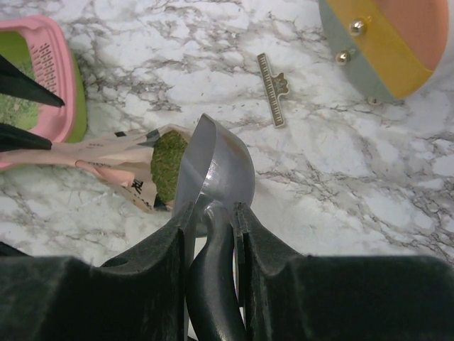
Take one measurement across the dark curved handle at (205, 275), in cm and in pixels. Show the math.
True span ~ 1.6 cm
Endpoints: (188, 277), (232, 272)
Span in pixels = sqrt((232 - 188)**2 + (277 - 272)**2) = 44 px
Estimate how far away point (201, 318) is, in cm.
8.5
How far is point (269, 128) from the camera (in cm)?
51.8
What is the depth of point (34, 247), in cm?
55.7
